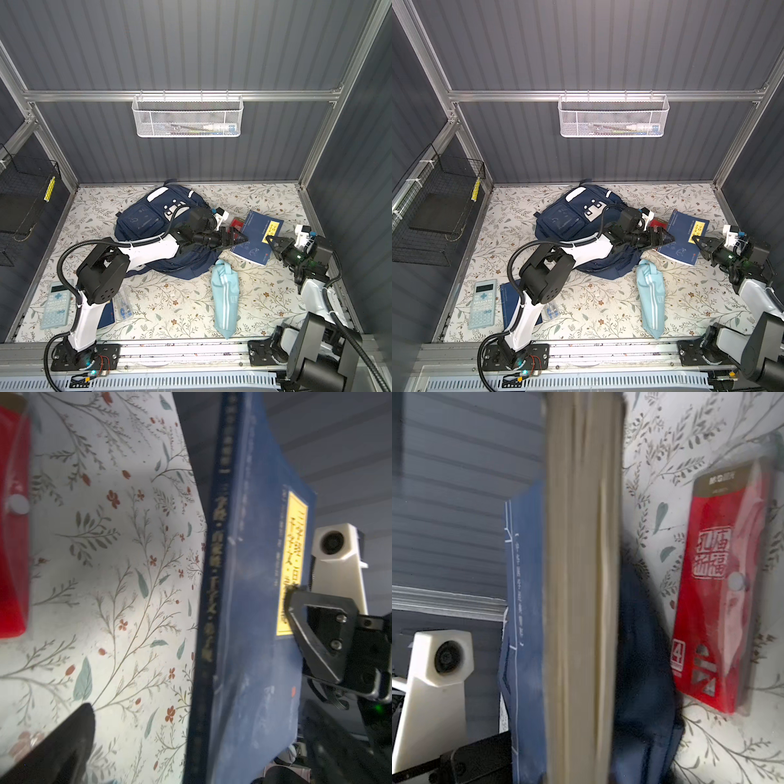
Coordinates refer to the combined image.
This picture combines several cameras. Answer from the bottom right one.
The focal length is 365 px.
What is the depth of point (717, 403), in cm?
30.0
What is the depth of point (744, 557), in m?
0.240
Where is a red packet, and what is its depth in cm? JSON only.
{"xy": [723, 596], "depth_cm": 25.3}
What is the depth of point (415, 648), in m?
0.230
